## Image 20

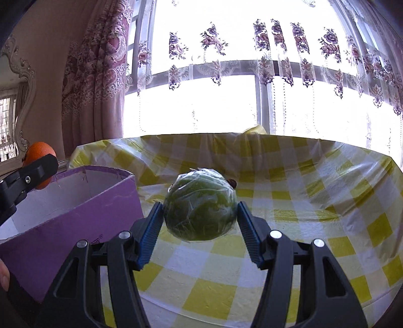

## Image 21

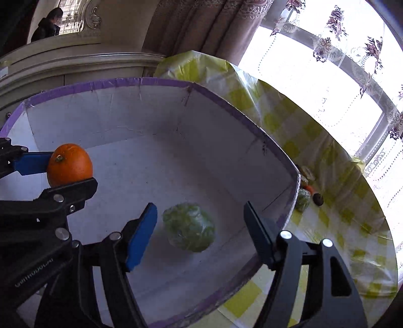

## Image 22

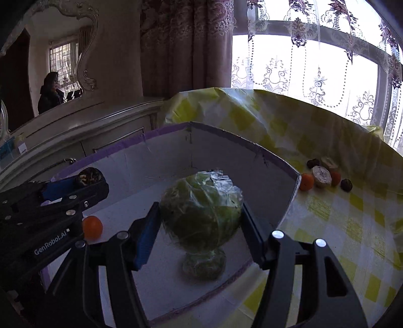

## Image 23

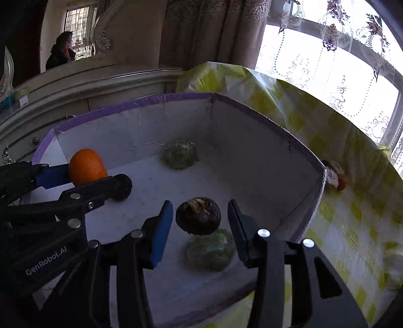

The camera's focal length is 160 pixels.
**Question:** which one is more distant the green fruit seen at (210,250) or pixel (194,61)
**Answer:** pixel (194,61)

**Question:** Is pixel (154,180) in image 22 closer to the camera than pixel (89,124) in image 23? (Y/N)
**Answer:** N

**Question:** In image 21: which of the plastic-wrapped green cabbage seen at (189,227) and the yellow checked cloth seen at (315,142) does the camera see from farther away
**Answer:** the yellow checked cloth

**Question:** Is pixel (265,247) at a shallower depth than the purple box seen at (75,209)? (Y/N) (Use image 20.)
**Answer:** Y

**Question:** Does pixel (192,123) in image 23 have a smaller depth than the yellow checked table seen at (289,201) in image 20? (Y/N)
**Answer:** Y

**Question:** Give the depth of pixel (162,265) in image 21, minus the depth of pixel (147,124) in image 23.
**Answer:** -10.3 centimetres

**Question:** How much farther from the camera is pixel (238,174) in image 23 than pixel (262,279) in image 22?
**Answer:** 12.3 centimetres

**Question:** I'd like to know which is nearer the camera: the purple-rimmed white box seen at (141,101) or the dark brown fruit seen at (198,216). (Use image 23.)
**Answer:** the dark brown fruit

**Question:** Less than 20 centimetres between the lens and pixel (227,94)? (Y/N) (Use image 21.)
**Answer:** N

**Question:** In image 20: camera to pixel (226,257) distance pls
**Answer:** approx. 21.9 centimetres

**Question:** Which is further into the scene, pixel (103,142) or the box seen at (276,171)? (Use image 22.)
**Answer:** pixel (103,142)

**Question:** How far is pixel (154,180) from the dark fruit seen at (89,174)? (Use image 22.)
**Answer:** approx. 20.4 centimetres

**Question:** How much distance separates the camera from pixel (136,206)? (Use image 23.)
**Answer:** approx. 21.5 centimetres

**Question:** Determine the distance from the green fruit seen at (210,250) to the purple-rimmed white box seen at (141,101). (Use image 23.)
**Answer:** approx. 23.6 centimetres

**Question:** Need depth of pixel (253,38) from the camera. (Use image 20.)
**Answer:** approx. 53.3 centimetres

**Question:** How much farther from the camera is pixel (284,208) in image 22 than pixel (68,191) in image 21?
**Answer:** 13.2 centimetres

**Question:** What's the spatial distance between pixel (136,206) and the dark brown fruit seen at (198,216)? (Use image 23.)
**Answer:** approx. 14.8 centimetres

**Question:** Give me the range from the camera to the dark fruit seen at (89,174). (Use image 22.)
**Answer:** approx. 12.9 centimetres

